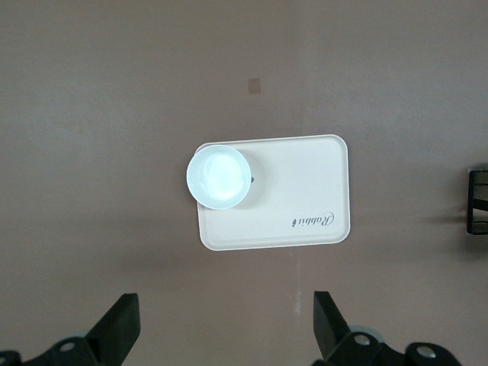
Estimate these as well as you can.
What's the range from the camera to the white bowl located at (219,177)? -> 58.1 centimeters.
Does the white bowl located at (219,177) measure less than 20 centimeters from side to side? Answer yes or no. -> Yes.
